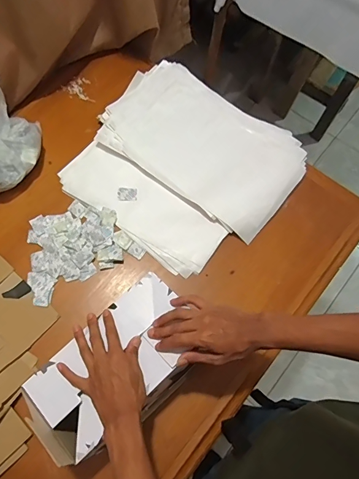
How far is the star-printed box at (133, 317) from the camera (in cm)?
61.8
